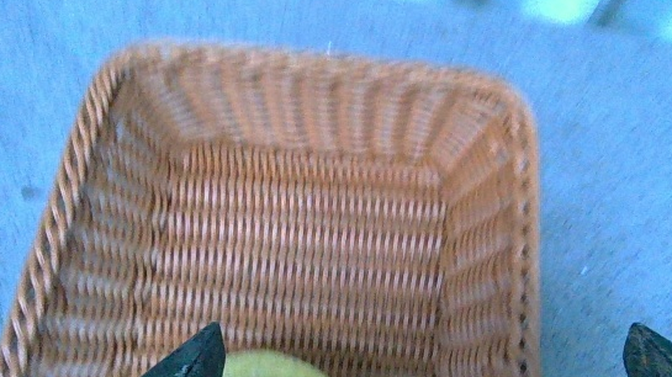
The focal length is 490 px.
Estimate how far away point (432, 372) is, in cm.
27.3
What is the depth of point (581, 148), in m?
0.34
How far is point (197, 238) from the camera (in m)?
0.29
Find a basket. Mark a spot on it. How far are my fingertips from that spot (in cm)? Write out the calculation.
Where the fingertips would meet: at (412, 336), depth ≈ 10.0 cm
Basket: at (337, 208), depth ≈ 30.2 cm
Ahead = object depth - fingertip depth = 30.2 - 10.0 = 20.2 cm
Right of the fingertips ≈ -3.0 cm
Down from the fingertips ≈ -3.3 cm
Straight-line distance = √(ahead² + right² + down²) = √(20.2² + (-3.0)² + (-3.3)²) = 20.7 cm
